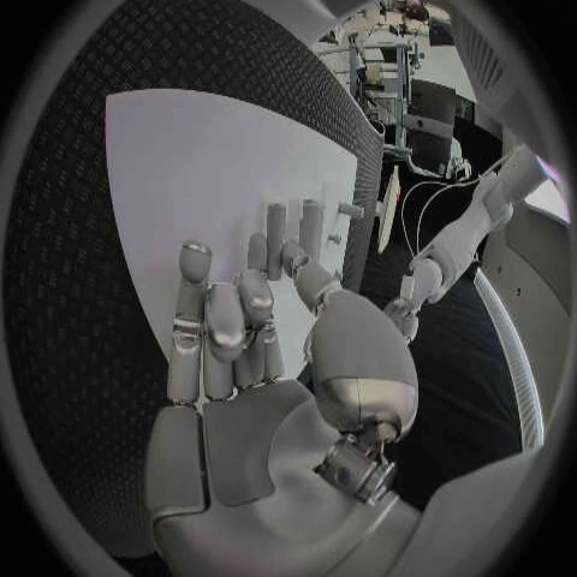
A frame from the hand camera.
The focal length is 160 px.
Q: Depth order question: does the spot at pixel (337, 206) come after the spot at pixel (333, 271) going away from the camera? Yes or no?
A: no
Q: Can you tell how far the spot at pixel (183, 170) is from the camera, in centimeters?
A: 7.9 centimeters, roughly.
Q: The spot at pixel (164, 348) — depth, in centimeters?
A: Around 10.0 centimeters.
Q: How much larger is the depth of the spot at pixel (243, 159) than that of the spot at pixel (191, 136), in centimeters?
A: Roughly 3.4 centimeters.
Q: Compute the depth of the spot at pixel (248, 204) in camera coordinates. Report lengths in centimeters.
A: That's 12.6 centimeters.
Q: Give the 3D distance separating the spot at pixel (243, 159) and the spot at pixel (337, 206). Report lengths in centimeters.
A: Roughly 19.5 centimeters in a straight line.
